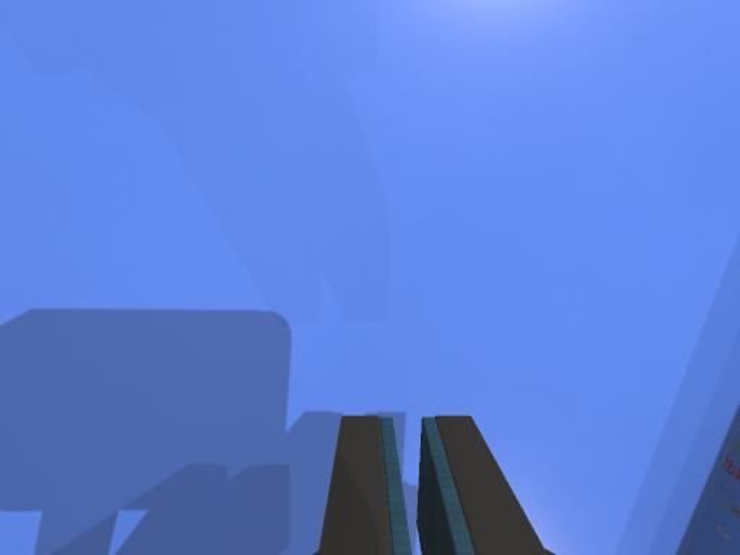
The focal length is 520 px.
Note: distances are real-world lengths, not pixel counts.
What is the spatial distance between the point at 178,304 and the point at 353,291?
37mm

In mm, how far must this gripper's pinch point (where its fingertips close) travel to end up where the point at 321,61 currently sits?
78

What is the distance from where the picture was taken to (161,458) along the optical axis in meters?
0.120

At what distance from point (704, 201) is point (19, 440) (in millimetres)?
159

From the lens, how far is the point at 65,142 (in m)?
0.100

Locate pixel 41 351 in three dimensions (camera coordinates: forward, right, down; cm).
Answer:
(11.1, -7.0, 1.6)

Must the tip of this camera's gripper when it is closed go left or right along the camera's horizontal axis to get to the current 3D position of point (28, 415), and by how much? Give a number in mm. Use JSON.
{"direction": "left", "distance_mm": 82}

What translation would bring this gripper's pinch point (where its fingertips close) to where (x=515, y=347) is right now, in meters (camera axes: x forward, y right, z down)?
(0.023, 0.027, -0.019)

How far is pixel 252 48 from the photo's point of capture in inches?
3.85

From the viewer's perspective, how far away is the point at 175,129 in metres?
0.101

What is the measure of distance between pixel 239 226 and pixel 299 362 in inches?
1.28

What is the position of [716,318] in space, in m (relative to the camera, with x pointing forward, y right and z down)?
(0.119, 0.079, 0.009)

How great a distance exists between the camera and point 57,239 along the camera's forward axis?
105 mm

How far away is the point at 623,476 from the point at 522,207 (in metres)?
0.074

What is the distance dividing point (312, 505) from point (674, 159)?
11.2 centimetres

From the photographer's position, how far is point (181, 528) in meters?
0.125

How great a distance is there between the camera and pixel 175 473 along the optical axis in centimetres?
12.1

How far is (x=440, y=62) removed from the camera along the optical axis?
10.0cm

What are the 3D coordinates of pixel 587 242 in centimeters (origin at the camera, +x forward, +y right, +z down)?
(11.2, 4.7, -0.8)

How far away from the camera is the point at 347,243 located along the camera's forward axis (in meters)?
0.109

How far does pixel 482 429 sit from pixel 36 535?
10.8 centimetres
